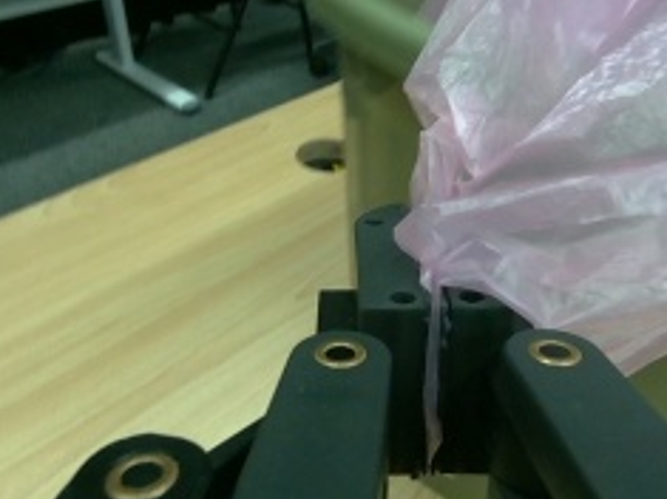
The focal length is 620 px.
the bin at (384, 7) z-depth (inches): 5.5
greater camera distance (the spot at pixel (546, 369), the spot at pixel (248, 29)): spot at pixel (248, 29)
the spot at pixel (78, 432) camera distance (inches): 11.1
